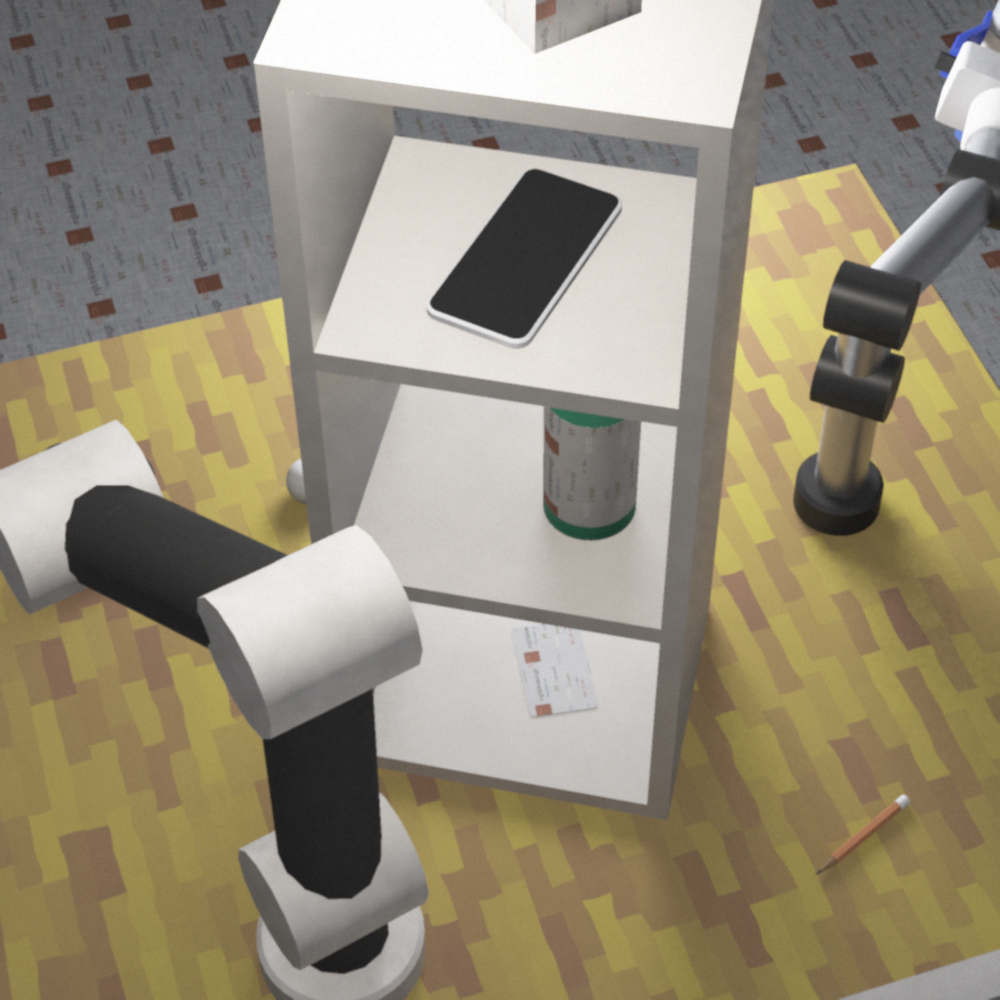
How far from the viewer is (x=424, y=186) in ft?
4.804

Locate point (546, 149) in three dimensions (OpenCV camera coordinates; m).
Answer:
(0.068, -0.513, 3.279)

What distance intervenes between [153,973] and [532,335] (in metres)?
0.572

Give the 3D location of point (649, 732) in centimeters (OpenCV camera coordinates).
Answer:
(11.5, 17.9, 172.2)

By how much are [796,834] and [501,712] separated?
244 mm

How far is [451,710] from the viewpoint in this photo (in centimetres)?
173.7

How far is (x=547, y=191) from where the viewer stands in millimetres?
1448

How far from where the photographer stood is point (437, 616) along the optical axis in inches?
70.65

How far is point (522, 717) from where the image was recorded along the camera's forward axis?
173.2 cm

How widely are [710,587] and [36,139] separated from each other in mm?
1847

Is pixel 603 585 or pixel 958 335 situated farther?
pixel 958 335

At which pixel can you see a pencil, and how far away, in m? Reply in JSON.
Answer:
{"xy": [865, 832], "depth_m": 1.674}

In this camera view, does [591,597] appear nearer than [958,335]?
Yes

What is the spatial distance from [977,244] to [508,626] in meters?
1.579

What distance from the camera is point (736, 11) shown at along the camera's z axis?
1224 millimetres

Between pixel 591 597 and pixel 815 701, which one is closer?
pixel 591 597

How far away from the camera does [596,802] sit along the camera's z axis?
1.694 metres

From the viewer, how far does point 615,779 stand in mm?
1695
